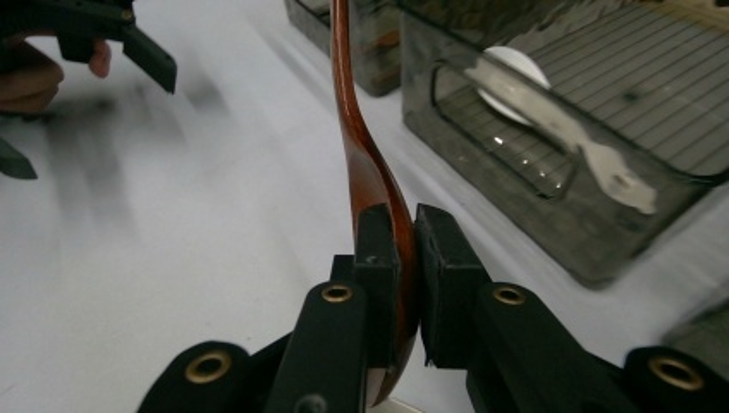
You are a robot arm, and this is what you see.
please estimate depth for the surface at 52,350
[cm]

about 17 cm

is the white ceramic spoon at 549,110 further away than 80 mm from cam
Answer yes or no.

yes

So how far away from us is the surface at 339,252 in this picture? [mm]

about 189 mm

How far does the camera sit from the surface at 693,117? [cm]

about 22 cm

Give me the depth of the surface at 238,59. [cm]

about 31 cm

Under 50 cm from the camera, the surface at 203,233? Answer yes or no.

yes

